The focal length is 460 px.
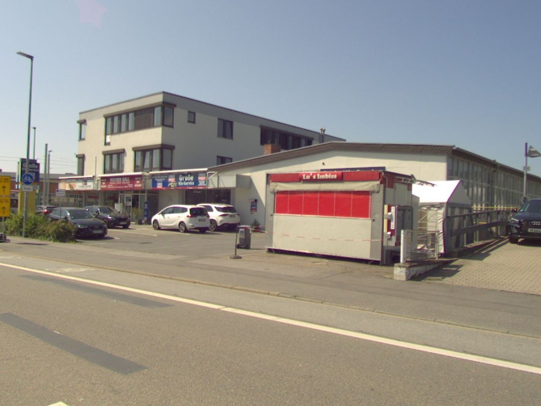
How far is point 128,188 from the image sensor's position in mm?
35604

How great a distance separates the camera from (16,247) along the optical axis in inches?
748

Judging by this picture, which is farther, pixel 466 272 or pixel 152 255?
pixel 152 255

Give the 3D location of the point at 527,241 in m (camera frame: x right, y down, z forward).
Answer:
(9.07, 1.33, 17.50)

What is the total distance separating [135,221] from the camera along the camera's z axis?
39015 millimetres

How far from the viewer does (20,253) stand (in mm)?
17290

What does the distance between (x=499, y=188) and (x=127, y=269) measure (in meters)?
25.8

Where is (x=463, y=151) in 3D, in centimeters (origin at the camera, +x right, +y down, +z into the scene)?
(932, -245, 2360)

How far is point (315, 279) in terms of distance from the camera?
11.3 metres

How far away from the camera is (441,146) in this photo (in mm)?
23450

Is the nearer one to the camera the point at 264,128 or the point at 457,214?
the point at 457,214

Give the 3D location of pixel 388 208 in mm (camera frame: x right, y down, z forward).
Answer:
(2919, 132, 11905)

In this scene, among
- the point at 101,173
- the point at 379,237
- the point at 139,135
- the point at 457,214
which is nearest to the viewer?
the point at 379,237

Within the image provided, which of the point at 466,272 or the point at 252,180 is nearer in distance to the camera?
the point at 466,272

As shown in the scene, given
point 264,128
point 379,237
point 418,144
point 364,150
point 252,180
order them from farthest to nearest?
point 264,128, point 252,180, point 364,150, point 418,144, point 379,237

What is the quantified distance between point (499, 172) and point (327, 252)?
20146mm

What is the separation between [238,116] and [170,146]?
9307 mm

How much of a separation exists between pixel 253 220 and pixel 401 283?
2021 cm

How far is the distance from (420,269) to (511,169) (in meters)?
23.0

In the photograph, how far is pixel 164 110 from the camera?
130ft

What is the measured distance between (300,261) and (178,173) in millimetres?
18839

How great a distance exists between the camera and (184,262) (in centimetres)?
1415

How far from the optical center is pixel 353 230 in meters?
14.6
